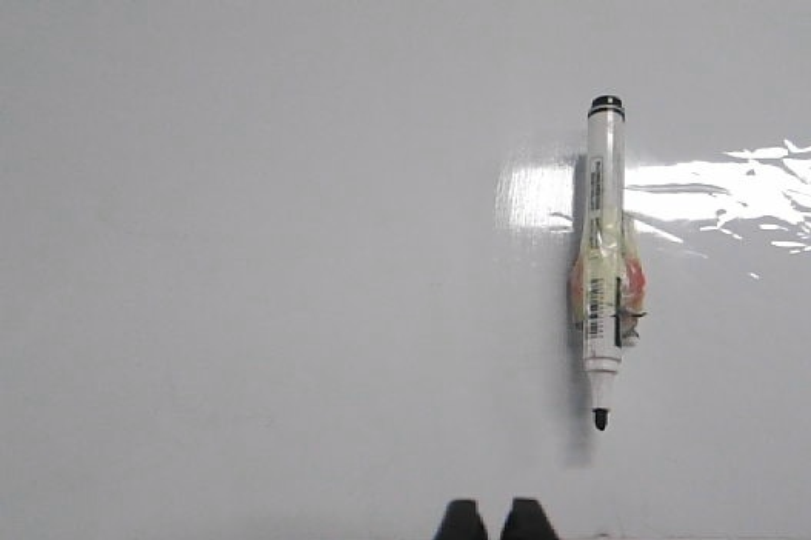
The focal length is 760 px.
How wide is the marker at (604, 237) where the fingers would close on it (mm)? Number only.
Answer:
17
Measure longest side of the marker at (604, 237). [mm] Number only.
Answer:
136
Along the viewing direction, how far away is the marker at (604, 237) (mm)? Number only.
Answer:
295
